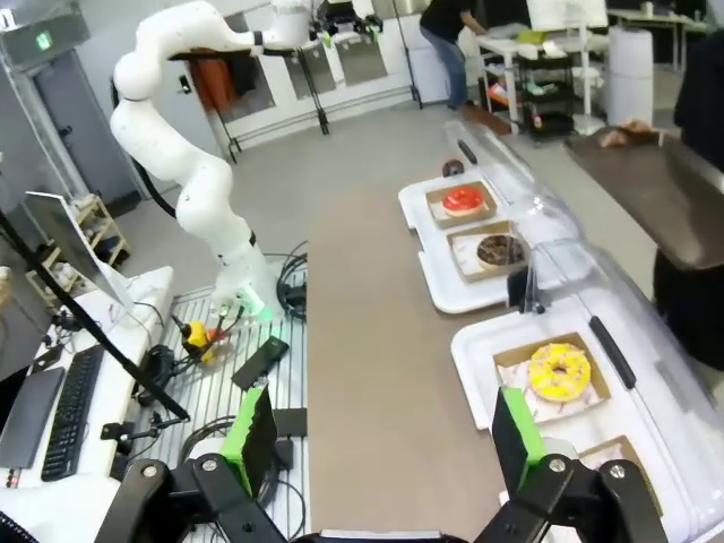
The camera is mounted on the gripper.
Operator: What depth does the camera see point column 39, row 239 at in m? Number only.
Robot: 2.54
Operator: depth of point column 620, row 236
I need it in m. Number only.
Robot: 1.94
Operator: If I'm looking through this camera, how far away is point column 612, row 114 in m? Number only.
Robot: 2.70
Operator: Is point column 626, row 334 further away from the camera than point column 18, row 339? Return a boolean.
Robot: false
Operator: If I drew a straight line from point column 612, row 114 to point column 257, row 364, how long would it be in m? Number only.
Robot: 3.28
